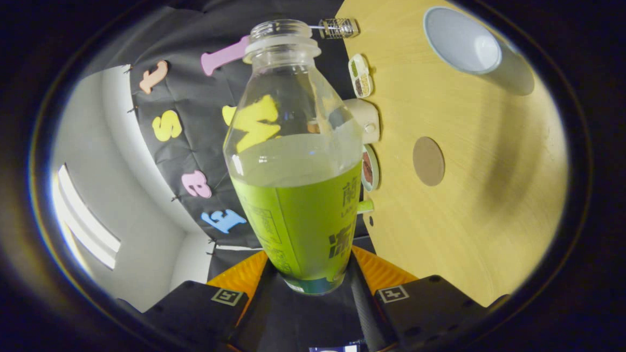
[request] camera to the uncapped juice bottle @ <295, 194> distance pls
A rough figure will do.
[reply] I'd estimate 7 centimetres.
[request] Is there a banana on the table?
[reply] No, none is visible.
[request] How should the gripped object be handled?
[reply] Keep it upright and squeeze gently, since it is open and could spill.
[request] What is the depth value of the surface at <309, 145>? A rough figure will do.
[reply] It's 6 centimetres away.
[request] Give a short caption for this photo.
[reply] Gripper holding a green-labelled bottle
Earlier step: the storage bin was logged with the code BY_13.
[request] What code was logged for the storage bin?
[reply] BY_13
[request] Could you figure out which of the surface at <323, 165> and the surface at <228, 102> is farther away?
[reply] The surface at <228, 102>, by depth.
